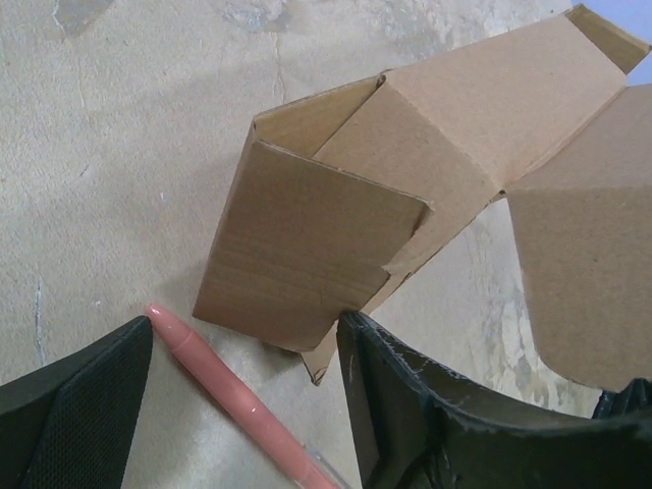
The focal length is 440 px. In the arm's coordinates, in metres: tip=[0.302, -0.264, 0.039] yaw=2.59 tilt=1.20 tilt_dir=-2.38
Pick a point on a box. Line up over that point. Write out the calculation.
Box: at (511, 121)
Going straight down, the gripper lands at: (242, 320)
Gap right in the picture ~ 0.054 m
Gap up in the picture ~ 0.058 m
Picture right, in the arm's axes = (cos(yaw), sin(yaw)) = (cos(2.59), sin(2.59)) = (-0.852, 0.524)
Picture up, in the arm's axes = (-sin(yaw), cos(yaw)) = (-0.524, -0.852)
Move = gap right * picture right + gap up * picture up = 0.054 * (-0.852, 0.524) + 0.058 * (-0.524, -0.852) = (-0.076, -0.021) m
New position = tip + move = (0.302, -0.264) + (-0.076, -0.021) = (0.226, -0.285) m
Distance to move = sqrt((-0.076)**2 + (-0.021)**2) = 0.079 m
Lined up already (within 0.02 m)? 0.079 >= 0.02, so no
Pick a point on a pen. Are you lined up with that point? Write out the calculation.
Pen: at (191, 350)
Going straight down, the gripper lands at: (242, 320)
Gap right in the picture ~ -0.011 m
Gap up in the picture ~ -0.010 m
Picture right, in the arm's axes = (cos(yaw), sin(yaw)) = (cos(2.59), sin(2.59)) = (-0.852, 0.524)
Picture up, in the arm's axes = (-sin(yaw), cos(yaw)) = (-0.524, -0.852)
Move = gap right * picture right + gap up * picture up = -0.011 * (-0.852, 0.524) + (-0.010) * (-0.524, -0.852) = (0.015, 0.003) m
New position = tip + move = (0.302, -0.264) + (0.015, 0.003) = (0.317, -0.261) m
Distance to move = sqrt(0.015**2 + 0.003**2) = 0.015 m
Lined up (within 0.02 m)? 0.015 < 0.02, so yes
